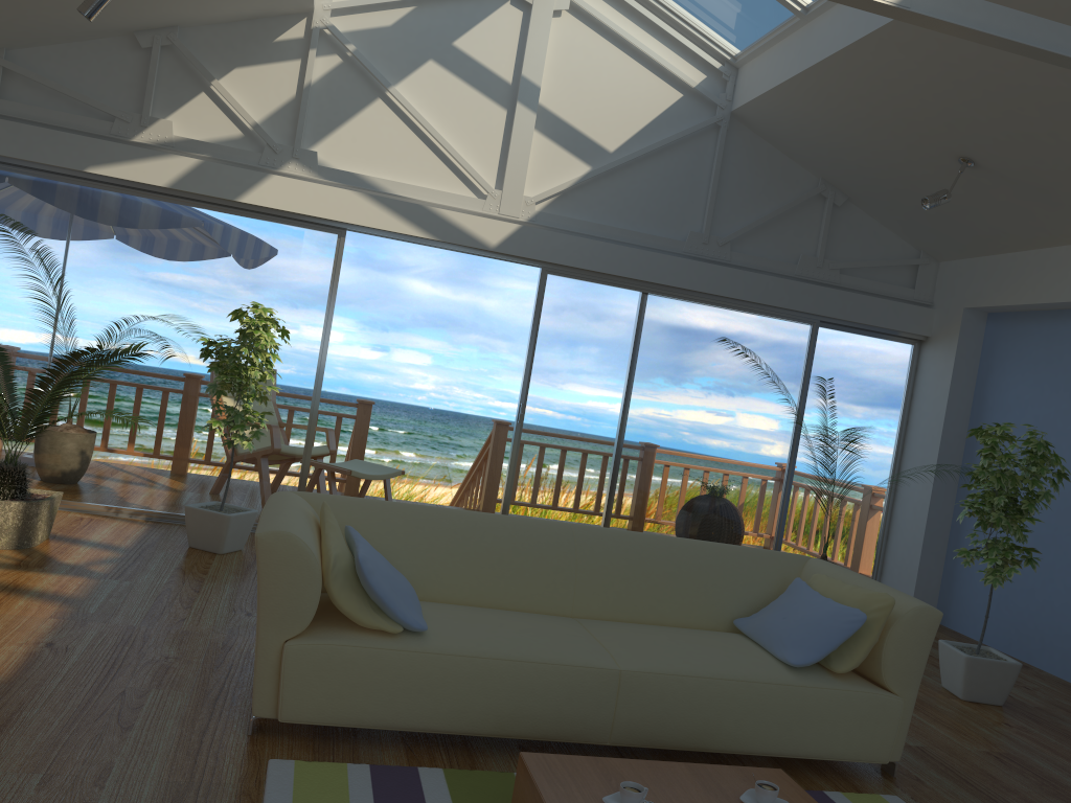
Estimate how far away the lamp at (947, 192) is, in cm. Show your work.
Opposite edges: (971, 159), (924, 210)
Actual size ≈ 40.0 cm
Size in pixels = √((971 - 924)² + (210 - 159)²) = 69 px
Focal length ≈ 930 px
Depth = focal length × actual size / size in pixels = 930 × 40.0 / 69 = 539.1 cm
